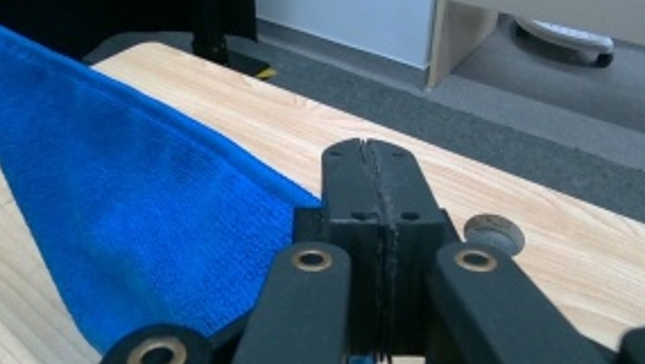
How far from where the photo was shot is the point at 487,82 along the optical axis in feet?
5.556

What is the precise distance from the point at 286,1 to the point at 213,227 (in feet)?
6.008

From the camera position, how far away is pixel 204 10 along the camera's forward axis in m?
1.650

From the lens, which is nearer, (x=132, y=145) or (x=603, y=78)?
(x=132, y=145)

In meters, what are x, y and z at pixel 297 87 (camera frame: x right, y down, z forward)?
(-0.087, -0.332, 1.696)

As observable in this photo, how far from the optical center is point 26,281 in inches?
15.36

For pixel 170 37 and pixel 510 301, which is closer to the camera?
pixel 510 301

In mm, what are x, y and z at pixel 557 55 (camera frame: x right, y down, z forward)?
(886, -478, 1820)

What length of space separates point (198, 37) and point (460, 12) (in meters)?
0.921

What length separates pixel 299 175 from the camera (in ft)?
1.568

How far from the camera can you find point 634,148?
4.614ft

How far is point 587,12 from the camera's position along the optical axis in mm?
1275

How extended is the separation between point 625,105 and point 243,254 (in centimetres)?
177.2

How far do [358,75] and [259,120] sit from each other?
1.260 metres

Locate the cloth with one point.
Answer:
[123, 206]

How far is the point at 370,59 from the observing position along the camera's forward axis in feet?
5.707

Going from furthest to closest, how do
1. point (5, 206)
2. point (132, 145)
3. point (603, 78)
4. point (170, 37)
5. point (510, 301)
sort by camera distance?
point (170, 37), point (603, 78), point (5, 206), point (132, 145), point (510, 301)

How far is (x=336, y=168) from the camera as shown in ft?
0.321
